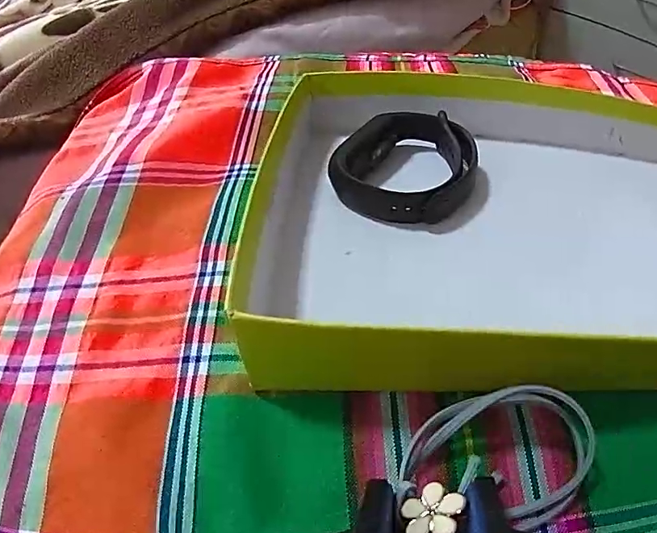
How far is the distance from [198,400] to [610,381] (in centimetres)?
12.3

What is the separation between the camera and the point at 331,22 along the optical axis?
47.0 centimetres

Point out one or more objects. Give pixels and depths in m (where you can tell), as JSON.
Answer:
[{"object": "flower cord bracelet", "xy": [433, 511]}, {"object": "green tray", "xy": [563, 364], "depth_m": 0.120}, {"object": "black band", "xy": [402, 170]}]

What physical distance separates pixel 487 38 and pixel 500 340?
0.737 metres

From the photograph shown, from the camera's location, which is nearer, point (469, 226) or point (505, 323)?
point (505, 323)

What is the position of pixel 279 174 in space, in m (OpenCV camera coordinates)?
(-0.019, -0.035, 0.186)

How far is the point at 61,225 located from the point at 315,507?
0.168 meters

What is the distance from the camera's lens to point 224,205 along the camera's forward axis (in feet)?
0.672

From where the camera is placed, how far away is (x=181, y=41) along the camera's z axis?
0.404m

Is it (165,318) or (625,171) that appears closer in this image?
(165,318)

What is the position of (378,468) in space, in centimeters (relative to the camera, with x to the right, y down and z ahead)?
(1.2, 5.3, 12.4)

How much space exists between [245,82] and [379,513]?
0.250 metres

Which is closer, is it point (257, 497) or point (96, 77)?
point (257, 497)

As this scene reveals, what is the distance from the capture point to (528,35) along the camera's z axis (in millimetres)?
783

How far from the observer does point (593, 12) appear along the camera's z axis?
0.695 metres

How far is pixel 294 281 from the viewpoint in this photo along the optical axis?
170 millimetres

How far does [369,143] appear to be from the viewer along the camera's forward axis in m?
0.202

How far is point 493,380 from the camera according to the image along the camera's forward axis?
0.422 feet
